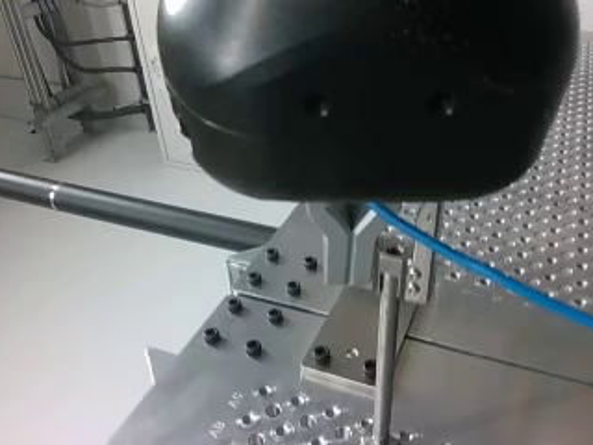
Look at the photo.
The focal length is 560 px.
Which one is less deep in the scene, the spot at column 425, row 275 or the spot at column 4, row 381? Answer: the spot at column 425, row 275
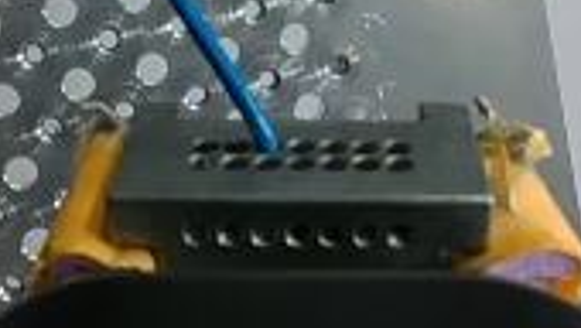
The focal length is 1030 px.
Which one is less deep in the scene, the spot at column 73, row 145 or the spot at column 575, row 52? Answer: the spot at column 73, row 145
